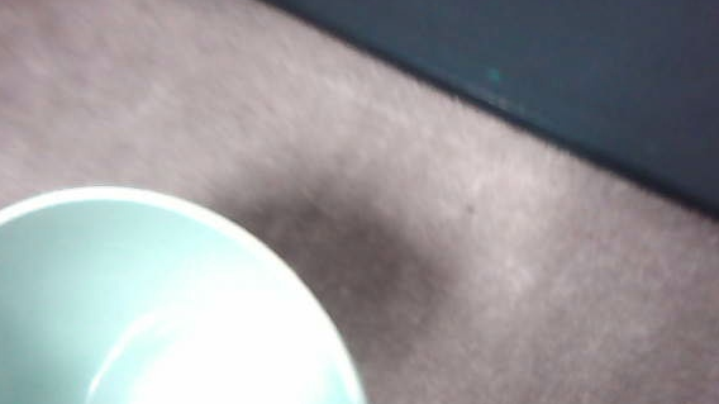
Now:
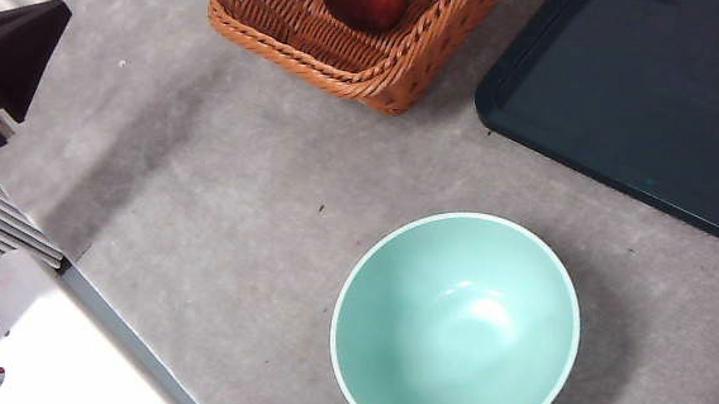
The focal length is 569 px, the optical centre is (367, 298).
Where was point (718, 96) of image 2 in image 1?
out of view
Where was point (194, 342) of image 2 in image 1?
out of view
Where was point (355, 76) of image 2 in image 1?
out of view
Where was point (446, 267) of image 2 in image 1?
[126, 293]
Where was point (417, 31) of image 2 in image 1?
out of view
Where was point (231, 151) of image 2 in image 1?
out of view
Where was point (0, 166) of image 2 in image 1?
out of view
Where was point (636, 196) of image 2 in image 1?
[472, 104]
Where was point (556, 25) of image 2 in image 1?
out of view
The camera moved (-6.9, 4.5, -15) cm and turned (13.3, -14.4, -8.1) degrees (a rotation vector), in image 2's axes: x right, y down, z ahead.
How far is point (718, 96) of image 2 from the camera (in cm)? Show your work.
In image 1: out of view, so can't triangulate
Estimated depth ≈ 31.7 cm
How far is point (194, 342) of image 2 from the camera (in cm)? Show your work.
In image 1: out of view, so can't triangulate
Estimated depth ≈ 38.8 cm
